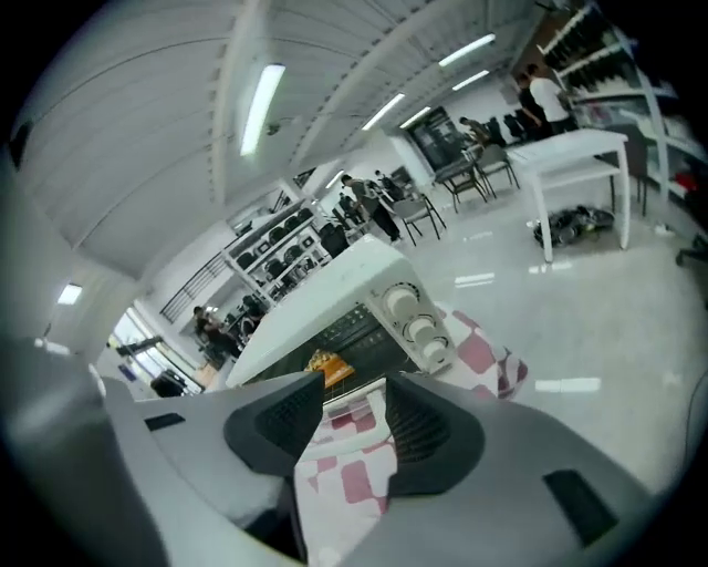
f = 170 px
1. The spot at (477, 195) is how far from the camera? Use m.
2.5 metres
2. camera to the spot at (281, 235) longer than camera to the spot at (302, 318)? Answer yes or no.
yes
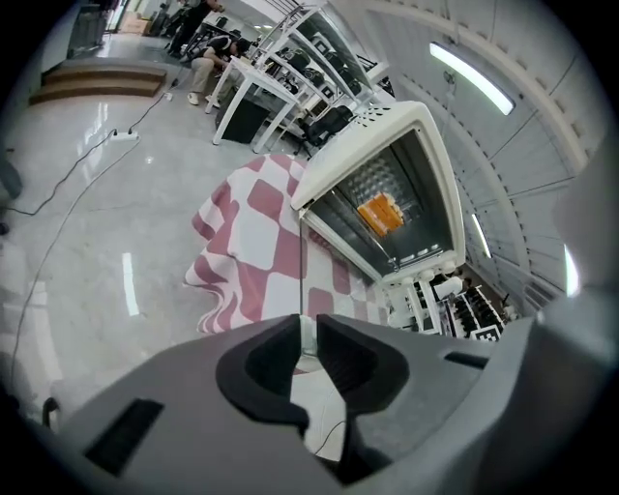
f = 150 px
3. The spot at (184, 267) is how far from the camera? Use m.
0.6 metres
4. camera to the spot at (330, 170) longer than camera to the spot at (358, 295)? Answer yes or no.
no
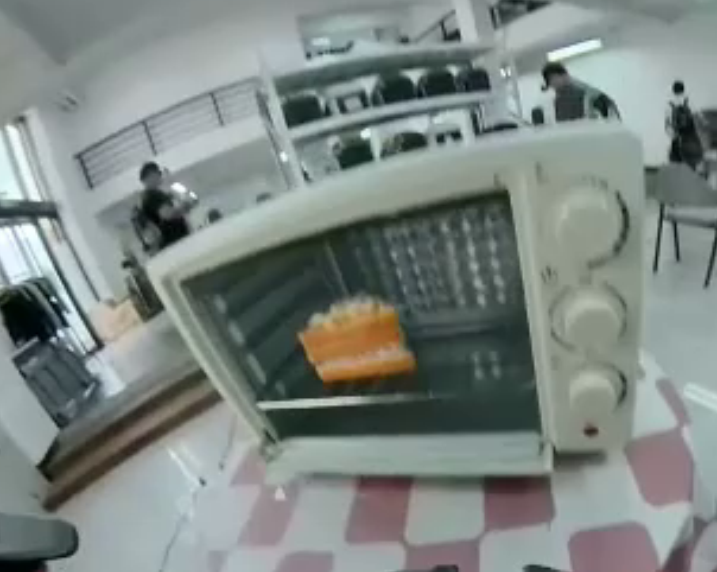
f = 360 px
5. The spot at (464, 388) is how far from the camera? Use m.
0.3 metres
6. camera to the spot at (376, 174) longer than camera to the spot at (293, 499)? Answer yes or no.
no
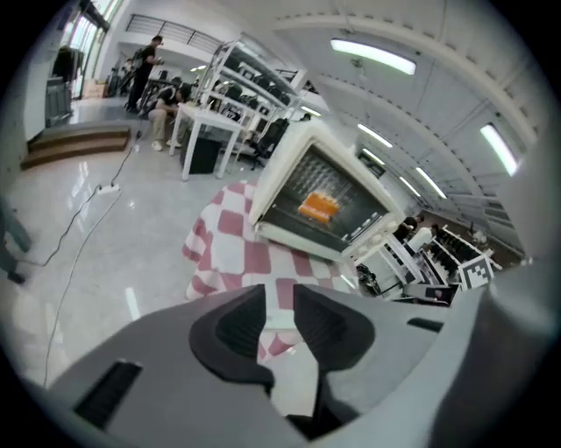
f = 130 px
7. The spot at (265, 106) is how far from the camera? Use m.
2.2 metres
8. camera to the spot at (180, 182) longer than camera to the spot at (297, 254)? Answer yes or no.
yes
